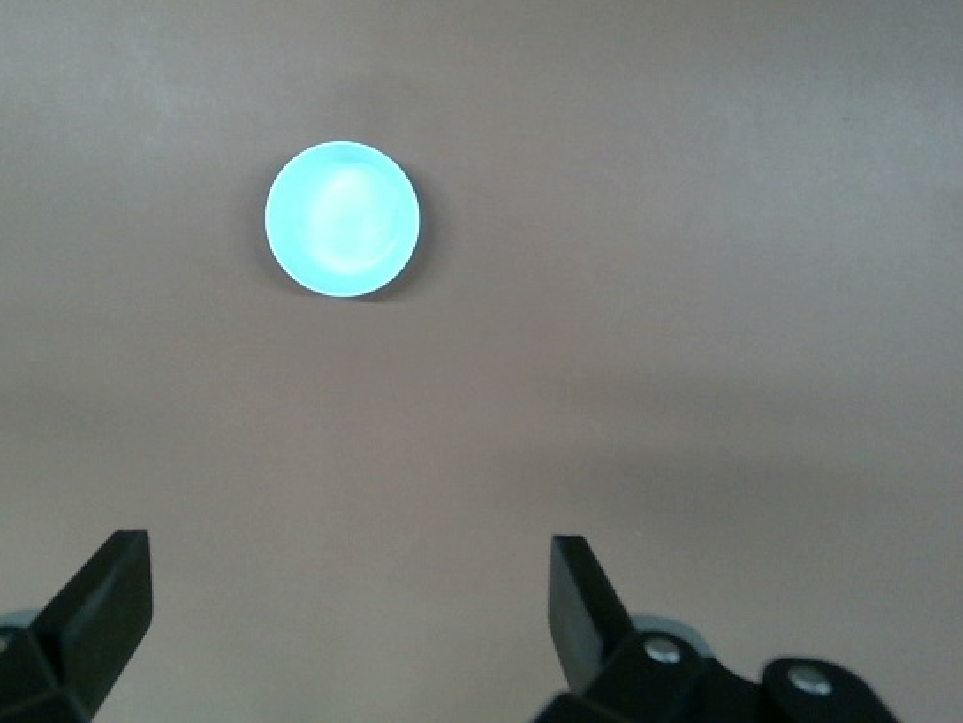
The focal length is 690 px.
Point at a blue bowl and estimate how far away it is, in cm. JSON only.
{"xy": [343, 220], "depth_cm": 56.7}
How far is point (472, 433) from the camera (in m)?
0.595
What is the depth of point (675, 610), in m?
0.608
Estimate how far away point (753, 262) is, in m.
0.562
